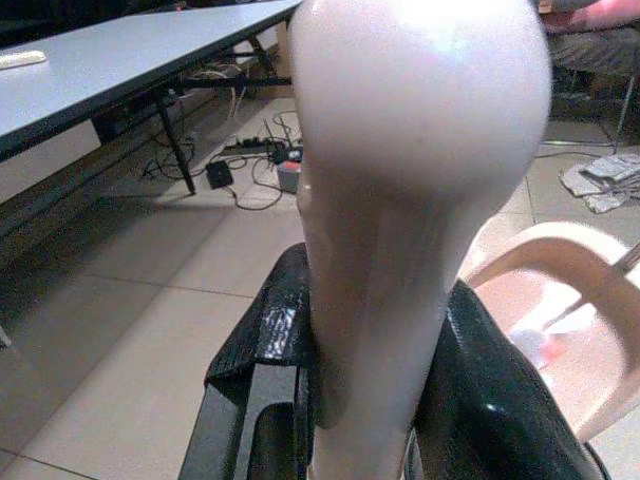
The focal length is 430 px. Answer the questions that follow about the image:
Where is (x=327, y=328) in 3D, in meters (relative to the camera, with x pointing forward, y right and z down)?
(0.062, 0.001, 0.013)

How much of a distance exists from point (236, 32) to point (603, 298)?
825mm

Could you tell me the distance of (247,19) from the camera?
3.324 feet

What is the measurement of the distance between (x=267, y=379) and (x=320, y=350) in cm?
1.1

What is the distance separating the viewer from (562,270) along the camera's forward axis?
56.7cm

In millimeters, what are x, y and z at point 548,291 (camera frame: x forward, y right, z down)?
(578, 310, 70)

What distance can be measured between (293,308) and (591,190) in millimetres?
1539

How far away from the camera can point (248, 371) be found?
5.9 cm

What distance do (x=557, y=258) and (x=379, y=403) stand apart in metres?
0.583

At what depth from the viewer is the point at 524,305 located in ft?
1.936

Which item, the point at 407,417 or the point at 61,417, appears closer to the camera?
the point at 407,417

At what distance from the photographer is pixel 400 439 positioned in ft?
0.264

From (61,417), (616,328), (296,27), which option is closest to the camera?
(296,27)

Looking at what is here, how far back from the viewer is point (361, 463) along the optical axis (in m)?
0.081

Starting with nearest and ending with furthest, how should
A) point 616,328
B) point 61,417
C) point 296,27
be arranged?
point 296,27, point 616,328, point 61,417

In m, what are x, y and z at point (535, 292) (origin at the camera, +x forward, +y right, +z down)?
(0.585, 0.296, 0.073)

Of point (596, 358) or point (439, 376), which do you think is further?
point (596, 358)

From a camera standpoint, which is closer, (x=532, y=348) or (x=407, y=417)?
(x=407, y=417)

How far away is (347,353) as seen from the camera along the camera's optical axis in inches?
2.44

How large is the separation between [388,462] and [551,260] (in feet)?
1.865

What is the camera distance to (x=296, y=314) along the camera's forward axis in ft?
0.214

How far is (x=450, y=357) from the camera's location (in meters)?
0.063

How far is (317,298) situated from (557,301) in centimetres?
60.5
